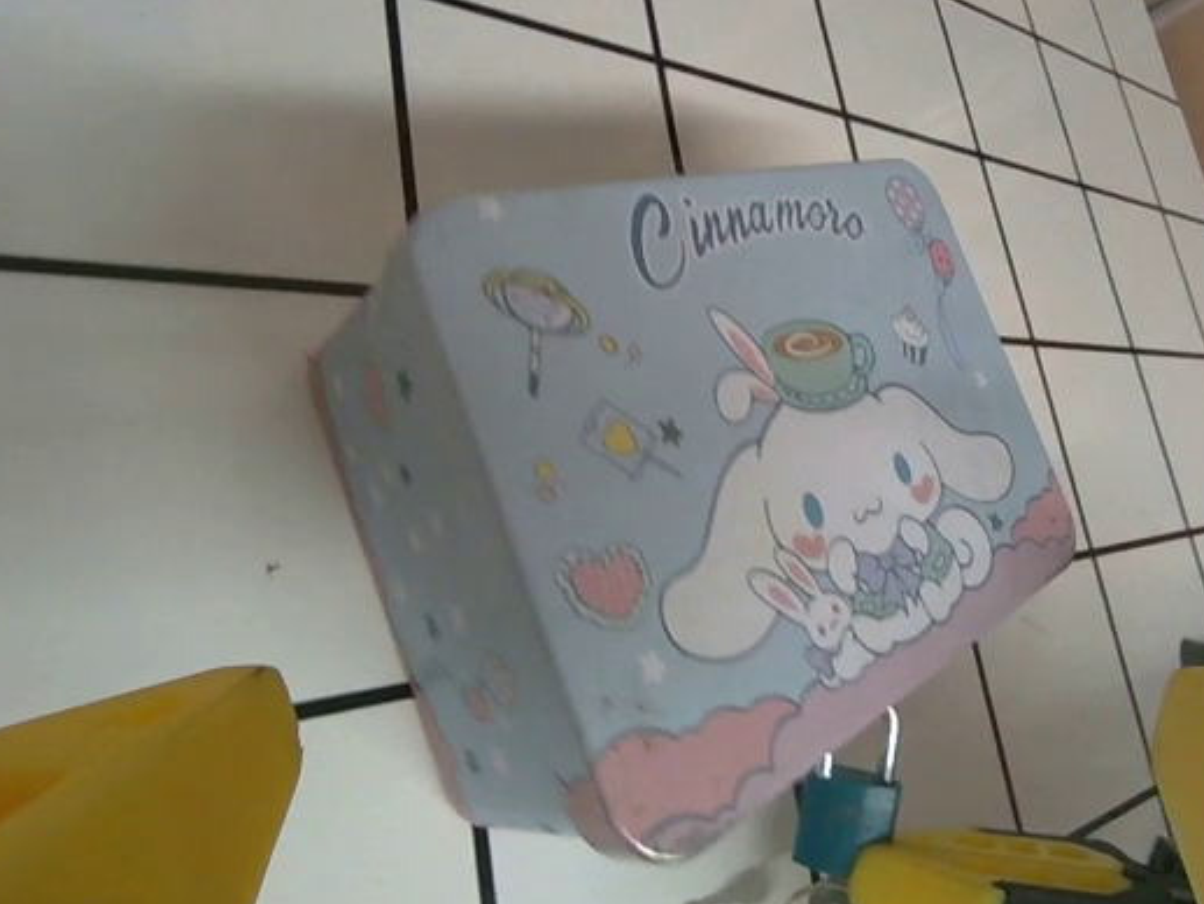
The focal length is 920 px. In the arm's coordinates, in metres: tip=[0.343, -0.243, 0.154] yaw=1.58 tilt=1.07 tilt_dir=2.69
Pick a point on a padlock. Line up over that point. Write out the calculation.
Padlock: pixel (848, 807)
Spot straight below the gripper: (296, 760)
Gap right in the image ≈ 0.128 m
Gap up in the image ≈ -0.008 m
Image right, in the arm's axes = (cos(yaw), sin(yaw)) = (cos(1.58), sin(1.58)) = (-0.009, 1.000)
Image up, in the arm's axes = (-sin(yaw), cos(yaw)) = (-1.000, -0.009)
Move = gap right × image right + gap up × image up = 0.128 × (-0.009, 1.000) + (-0.008) × (-1.000, -0.009) = (0.007, 0.128) m
Goal = tip + move = (0.343, -0.243) + (0.007, 0.128) = (0.350, -0.115) m
Length of the move = √(0.007² + 0.128²) = 0.128 m
Lined up before the move (within 0.02 m)? 0.128 ≥ 0.02, so no
